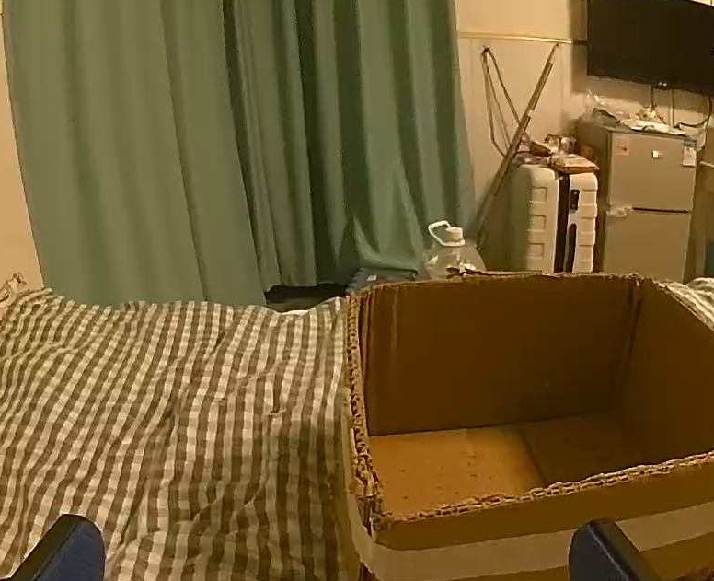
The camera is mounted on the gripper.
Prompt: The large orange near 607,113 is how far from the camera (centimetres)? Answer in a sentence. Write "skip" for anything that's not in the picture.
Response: skip

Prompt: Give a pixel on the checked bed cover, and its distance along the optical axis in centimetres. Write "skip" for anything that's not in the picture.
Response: 192,448, 48.2 centimetres

